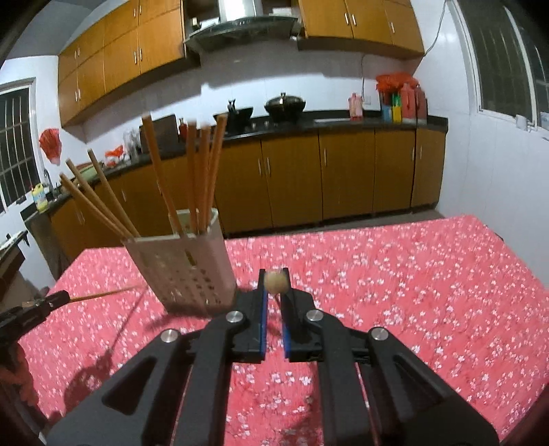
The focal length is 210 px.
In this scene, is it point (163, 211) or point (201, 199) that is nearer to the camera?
point (201, 199)

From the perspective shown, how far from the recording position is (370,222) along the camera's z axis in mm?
1574

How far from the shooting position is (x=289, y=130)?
1.25m

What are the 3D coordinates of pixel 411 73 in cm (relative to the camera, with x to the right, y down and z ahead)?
(135.9, -148.9, 133.9)

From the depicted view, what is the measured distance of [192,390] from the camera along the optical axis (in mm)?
42

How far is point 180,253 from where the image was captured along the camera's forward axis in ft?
0.73

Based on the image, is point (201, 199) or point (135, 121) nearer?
point (201, 199)

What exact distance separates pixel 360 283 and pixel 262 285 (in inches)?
9.99

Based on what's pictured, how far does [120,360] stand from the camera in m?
0.20

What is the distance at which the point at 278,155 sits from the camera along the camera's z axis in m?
1.32

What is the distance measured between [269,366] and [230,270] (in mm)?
139

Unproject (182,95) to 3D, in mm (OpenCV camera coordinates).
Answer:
(-835, -1175, 1547)

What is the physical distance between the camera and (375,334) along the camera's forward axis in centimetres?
6.5

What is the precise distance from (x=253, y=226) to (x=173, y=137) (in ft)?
3.71

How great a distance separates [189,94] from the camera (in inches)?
60.85

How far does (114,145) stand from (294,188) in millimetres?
1979

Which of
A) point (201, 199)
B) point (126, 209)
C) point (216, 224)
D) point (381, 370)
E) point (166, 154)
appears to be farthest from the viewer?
point (126, 209)

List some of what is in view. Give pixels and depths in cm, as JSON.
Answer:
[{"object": "red tablecloth", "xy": [412, 274], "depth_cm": 29.2}, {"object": "holder", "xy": [185, 271], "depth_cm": 23.9}]
